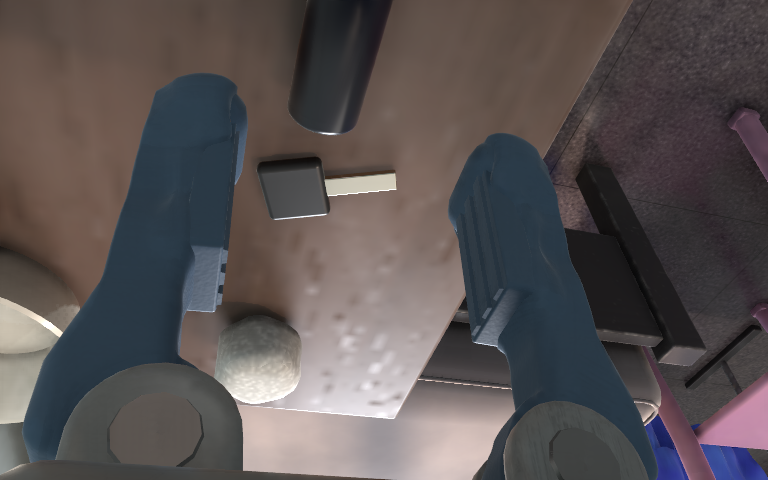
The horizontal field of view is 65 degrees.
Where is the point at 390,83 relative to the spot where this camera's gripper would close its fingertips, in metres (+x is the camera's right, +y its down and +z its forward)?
(0.008, -0.027, 0.046)

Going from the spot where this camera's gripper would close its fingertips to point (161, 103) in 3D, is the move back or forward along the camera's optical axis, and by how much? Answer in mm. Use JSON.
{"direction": "back", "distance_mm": 21}

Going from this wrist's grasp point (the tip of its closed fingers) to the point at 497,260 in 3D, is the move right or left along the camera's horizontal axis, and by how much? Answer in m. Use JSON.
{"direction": "right", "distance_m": 0.025}

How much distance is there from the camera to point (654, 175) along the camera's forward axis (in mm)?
1225

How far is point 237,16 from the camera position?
15.2cm

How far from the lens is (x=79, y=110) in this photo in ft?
0.552

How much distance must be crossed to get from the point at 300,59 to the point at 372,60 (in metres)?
0.018

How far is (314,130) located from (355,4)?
0.035 m

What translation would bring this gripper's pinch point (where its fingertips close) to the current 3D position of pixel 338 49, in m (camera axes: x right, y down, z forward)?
(-0.005, -0.027, 0.018)

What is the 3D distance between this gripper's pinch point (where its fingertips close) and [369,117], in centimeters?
5.7

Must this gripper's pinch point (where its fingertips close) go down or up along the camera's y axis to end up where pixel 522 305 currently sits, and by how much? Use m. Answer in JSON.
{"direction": "down", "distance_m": 0.028}

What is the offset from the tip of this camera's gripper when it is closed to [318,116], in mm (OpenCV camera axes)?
(-11, -14, 30)

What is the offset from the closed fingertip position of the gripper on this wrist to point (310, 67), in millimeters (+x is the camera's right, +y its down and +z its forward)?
(-12, -24, 23)

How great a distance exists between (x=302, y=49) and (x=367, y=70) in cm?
1.6

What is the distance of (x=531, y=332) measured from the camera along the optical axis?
0.094 m

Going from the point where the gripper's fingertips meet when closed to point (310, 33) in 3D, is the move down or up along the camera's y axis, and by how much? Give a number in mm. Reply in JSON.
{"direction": "up", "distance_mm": 31}

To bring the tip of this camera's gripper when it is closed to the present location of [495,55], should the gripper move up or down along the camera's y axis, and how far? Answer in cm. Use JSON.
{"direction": "up", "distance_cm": 3.3}

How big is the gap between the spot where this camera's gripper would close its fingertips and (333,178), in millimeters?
65

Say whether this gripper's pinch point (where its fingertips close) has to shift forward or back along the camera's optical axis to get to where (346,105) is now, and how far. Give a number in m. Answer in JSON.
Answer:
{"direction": "forward", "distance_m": 0.030}

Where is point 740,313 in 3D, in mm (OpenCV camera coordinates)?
(931, 192, 1575)
